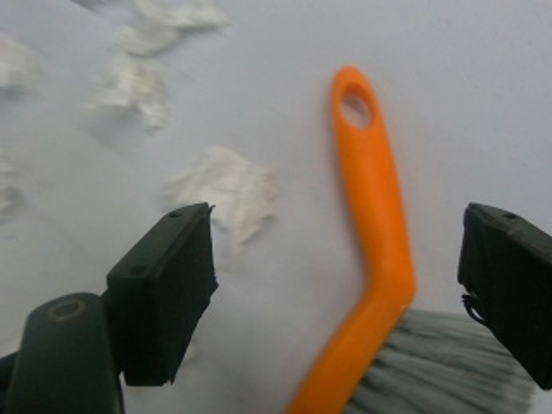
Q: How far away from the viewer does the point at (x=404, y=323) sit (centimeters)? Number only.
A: 15.7
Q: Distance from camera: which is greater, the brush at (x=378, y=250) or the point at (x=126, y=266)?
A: brush at (x=378, y=250)
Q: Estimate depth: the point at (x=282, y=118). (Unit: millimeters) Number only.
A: 190
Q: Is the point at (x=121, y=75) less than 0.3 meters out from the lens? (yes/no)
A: Yes
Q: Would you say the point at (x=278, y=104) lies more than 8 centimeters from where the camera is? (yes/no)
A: Yes
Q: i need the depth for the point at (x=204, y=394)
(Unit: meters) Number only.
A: 0.156
